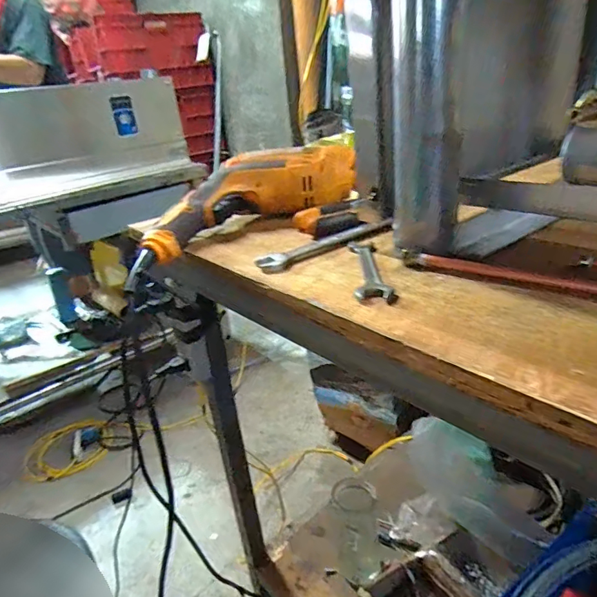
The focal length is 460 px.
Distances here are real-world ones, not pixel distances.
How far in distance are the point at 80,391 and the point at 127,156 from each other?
82.0cm

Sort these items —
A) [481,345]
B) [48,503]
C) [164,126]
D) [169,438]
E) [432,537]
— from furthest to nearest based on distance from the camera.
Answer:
[164,126]
[169,438]
[48,503]
[432,537]
[481,345]

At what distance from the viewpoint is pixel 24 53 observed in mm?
1686

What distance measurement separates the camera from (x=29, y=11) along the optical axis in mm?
1703

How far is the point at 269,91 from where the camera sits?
193.1 centimetres

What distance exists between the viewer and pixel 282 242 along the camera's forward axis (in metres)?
0.469

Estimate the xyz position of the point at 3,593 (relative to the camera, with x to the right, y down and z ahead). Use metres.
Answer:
(-0.665, 0.665, 1.034)

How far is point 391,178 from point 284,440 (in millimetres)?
1178

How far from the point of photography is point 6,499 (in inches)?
47.89

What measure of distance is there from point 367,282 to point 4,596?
1202 mm

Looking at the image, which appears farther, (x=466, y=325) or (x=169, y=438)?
(x=169, y=438)

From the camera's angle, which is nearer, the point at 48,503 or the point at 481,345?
the point at 481,345

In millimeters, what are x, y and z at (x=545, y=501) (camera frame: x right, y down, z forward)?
(441, 362, 819)

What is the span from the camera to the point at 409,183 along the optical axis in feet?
1.180

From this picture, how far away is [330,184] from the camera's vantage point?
516 millimetres

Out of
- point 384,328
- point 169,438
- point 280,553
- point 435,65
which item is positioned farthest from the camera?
point 169,438

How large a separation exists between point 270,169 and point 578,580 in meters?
0.669

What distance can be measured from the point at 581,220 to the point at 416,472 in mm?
493

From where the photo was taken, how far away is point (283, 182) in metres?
0.510

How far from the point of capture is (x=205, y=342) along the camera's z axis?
0.605 meters

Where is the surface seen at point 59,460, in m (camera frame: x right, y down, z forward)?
(-0.701, 0.476, 1.347)

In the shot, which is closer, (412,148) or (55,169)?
(412,148)

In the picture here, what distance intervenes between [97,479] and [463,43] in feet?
4.394
